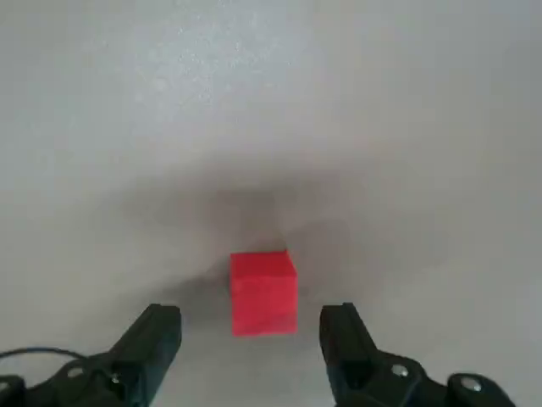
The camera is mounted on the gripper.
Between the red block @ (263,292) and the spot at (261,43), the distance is 13.1 centimetres.
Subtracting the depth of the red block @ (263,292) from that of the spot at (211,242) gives 2.9 centimetres.
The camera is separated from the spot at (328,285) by 21.1 centimetres.
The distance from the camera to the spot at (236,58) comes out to 17.4 centimetres.
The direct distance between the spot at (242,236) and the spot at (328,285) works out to 6.5 centimetres.
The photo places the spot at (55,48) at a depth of 16.3 centimetres.
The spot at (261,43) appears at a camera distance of 17.4 centimetres.
